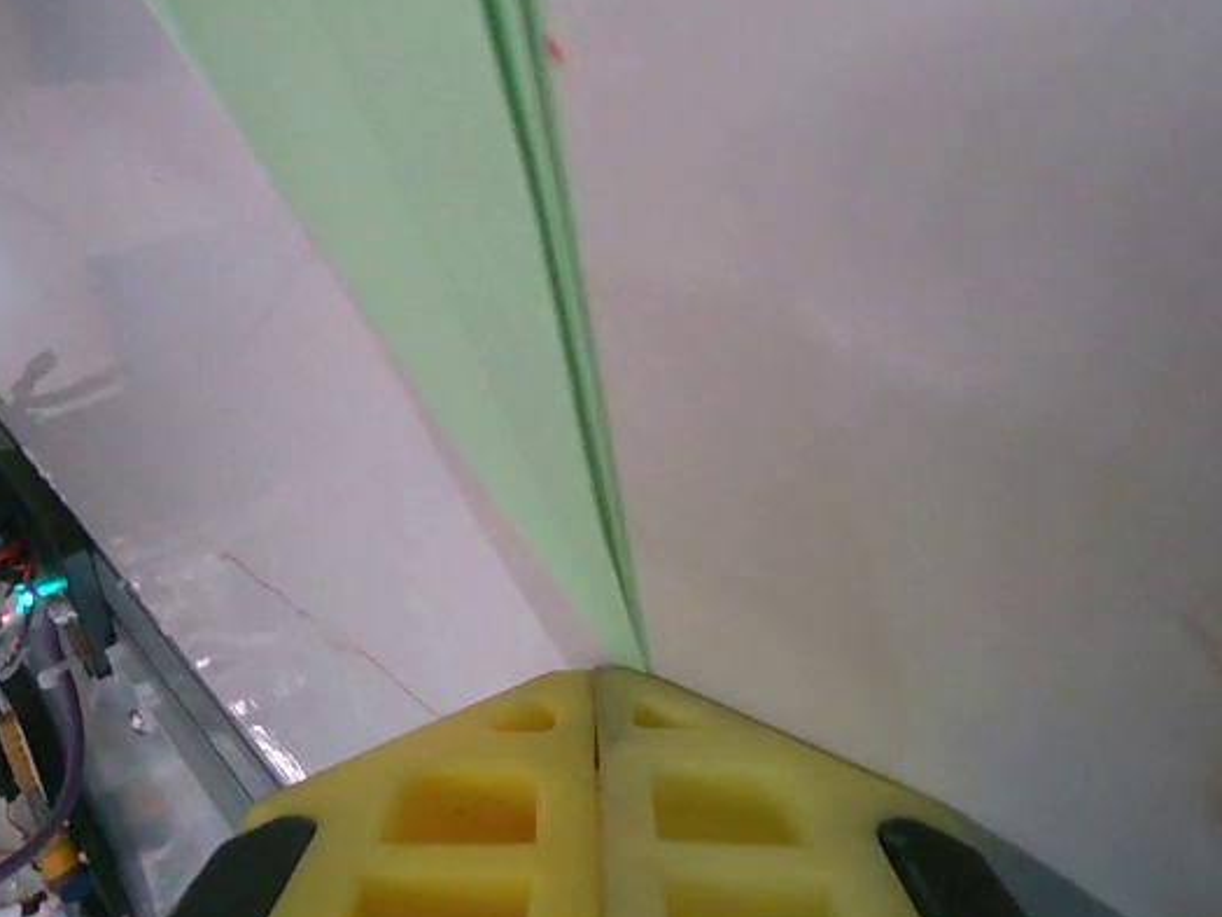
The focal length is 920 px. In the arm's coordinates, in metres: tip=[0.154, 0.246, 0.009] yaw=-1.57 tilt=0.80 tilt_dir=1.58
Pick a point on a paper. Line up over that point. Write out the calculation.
Paper: at (381, 134)
Spot straight below the gripper: (613, 706)
Gap right in the image ≈ -0.032 m
Gap up in the image ≈ 0.054 m
Image right, in the arm's axes = (cos(yaw), sin(yaw)) = (cos(-1.57), sin(-1.57)) = (0.001, -1.000)
Image up, in the arm's axes = (-sin(yaw), cos(yaw)) = (1.000, 0.001)
Move = gap right × image right + gap up × image up = -0.032 × (0.001, -1.000) + 0.054 × (1.000, 0.001) = (0.054, 0.032) m
Goal = tip + move = (0.154, 0.246) + (0.054, 0.032) = (0.208, 0.278) m
Distance to move = √(0.054² + 0.032²) = 0.063 m
Already lined up (within 0.02 m)? 0.063 ≥ 0.02, so no
